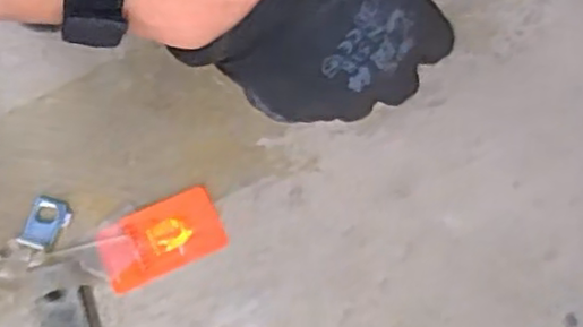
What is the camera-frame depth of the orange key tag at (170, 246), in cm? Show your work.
Opposite edges: (102, 266), (217, 211)
Actual size parallel to the image plane ≈ 9.4 cm
Size in pixels = sqrt((217 - 102)^2 + (266 - 211)^2) = 127 px
Focal length ≈ 770 px
Depth = focal length * actual size / size in pixels = 770 * 9.4 / 127 = 57.0 cm
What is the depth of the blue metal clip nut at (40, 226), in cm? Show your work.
Opposite edges: (58, 198), (33, 249)
Actual size parallel to the image plane ≈ 4.1 cm
Size in pixels = sqrt((58 - 33)^2 + (249 - 198)^2) = 57 px
Depth = focal length * actual size / size in pixels = 770 * 4.1 / 57 = 55.4 cm
